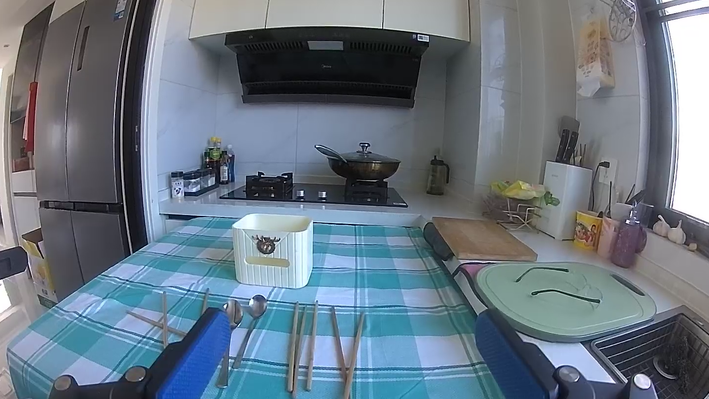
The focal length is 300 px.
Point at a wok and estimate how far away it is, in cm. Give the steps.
Position in the image: (360, 165)
Opposite edges: (328, 161), (400, 161)
Apparent size = 400 − 328 = 72 px
Actual size ≈ 30.4 cm
Depth = focal length × actual size ÷ apparent size = 300 × 30.4 ÷ 72 = 126.7 cm
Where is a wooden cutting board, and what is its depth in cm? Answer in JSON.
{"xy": [469, 238], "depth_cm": 74.6}
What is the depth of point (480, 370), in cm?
37.7
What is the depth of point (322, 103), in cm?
151.6
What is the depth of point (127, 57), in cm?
82.3
